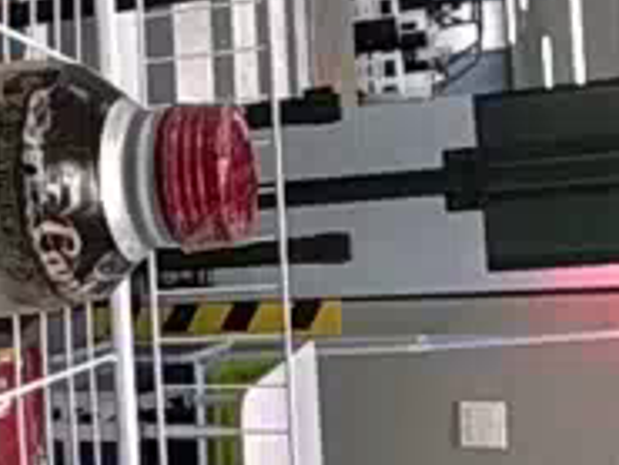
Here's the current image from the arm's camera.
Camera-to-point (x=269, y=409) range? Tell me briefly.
Roughly 1.20 metres.

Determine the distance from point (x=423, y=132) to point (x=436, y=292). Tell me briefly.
Looks like 0.45 metres.

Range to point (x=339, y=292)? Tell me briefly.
Depth: 2.12 metres.

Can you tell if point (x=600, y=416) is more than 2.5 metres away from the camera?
No.

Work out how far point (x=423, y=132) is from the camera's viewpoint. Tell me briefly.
It's 2.09 metres away.

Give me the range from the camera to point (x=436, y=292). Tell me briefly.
I'd say 2.07 metres.

